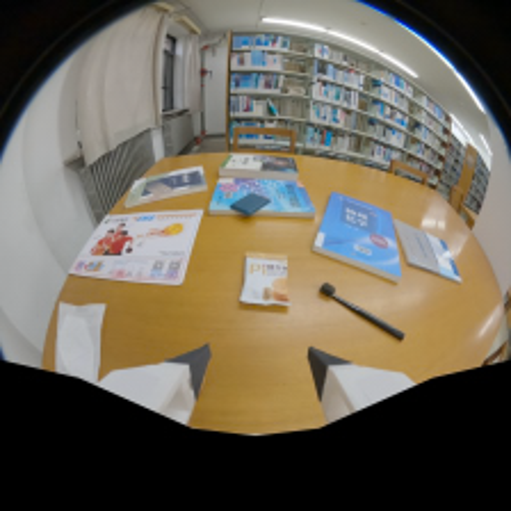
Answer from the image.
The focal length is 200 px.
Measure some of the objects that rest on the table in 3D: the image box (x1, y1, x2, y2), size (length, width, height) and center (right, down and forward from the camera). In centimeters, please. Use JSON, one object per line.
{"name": "black toothbrush", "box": [319, 283, 404, 340], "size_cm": [17.4, 2.6, 1.6], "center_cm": [17.7, 9.6, 27.9]}

